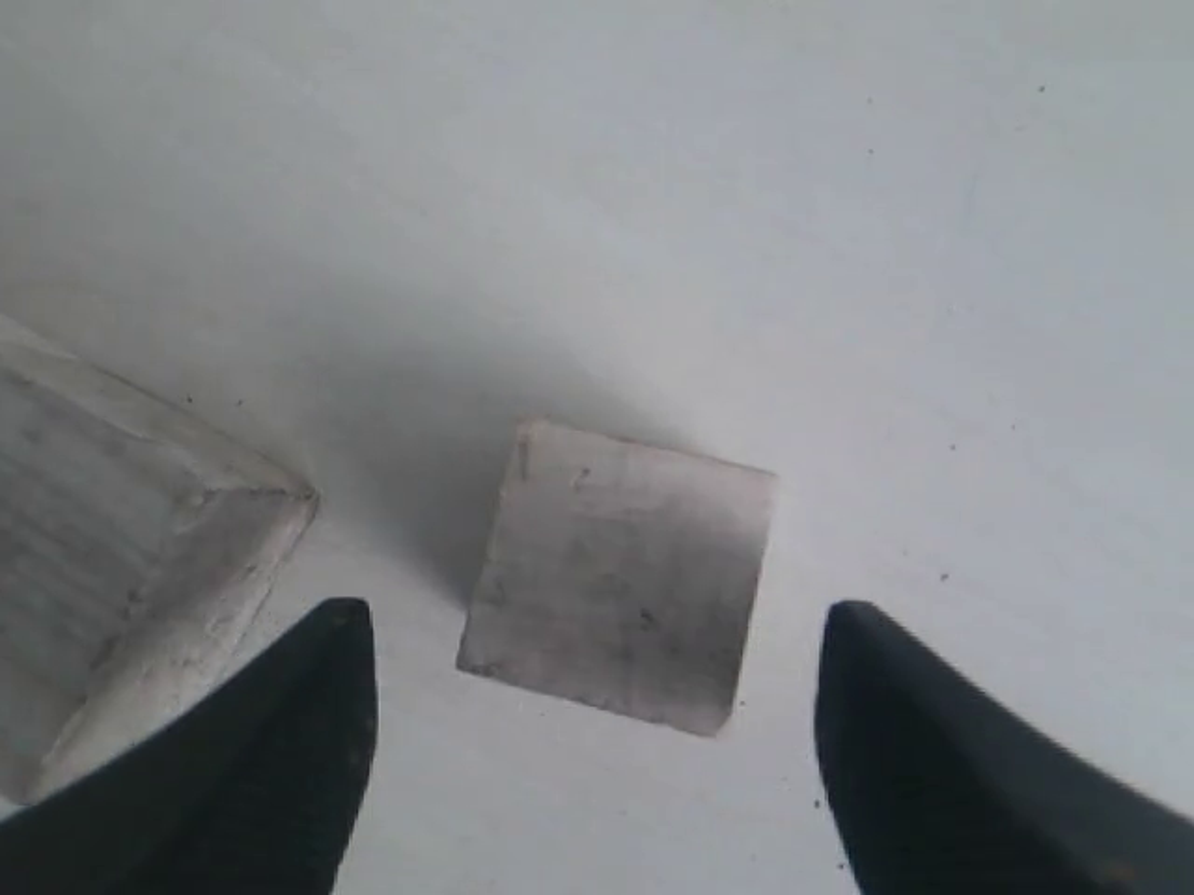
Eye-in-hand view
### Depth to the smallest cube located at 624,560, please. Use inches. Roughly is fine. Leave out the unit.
5

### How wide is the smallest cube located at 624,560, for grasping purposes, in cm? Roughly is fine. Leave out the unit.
4

